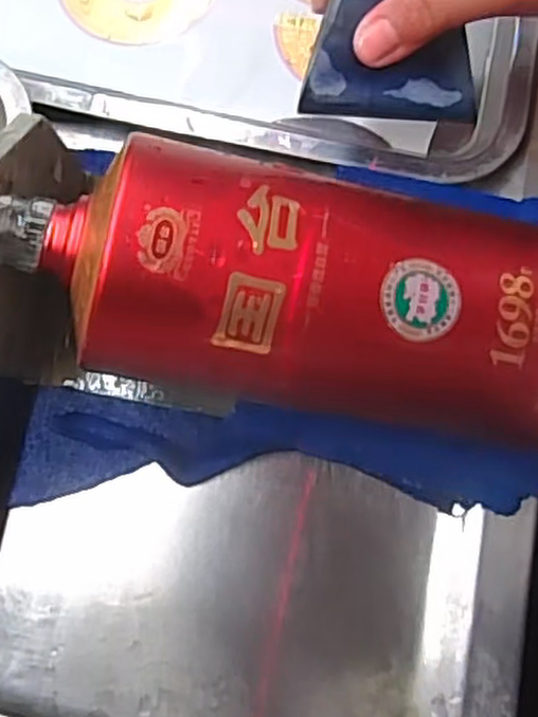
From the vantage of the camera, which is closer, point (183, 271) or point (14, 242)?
point (183, 271)

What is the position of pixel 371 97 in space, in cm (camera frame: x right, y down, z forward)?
(4.0, -10.3, 29.6)

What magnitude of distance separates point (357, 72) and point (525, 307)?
0.358ft

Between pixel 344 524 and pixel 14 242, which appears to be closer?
pixel 14 242

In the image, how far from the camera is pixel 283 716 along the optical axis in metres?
0.36

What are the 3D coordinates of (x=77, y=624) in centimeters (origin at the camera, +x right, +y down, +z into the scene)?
(-8.3, 11.2, 36.4)

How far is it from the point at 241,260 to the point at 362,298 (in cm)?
4.0

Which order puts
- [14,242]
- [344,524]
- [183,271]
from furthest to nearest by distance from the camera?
[344,524]
[14,242]
[183,271]

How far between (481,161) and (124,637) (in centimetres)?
26.5

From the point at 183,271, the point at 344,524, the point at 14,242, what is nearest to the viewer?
the point at 183,271

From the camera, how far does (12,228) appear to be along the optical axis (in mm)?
256

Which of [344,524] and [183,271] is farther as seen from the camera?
[344,524]

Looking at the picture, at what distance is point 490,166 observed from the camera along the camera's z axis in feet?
1.17

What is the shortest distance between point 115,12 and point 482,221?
0.22 metres

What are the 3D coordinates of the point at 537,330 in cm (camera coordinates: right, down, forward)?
(8.7, -1.0, 25.8)

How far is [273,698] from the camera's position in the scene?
1.186ft

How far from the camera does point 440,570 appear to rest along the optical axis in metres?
0.36

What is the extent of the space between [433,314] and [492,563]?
6.07 inches

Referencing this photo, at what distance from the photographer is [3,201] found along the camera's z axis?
0.26m

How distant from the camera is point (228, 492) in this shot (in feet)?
1.20

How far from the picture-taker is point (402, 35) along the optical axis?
0.28 m

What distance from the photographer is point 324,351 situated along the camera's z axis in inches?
10.06

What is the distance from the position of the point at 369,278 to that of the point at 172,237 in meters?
0.06
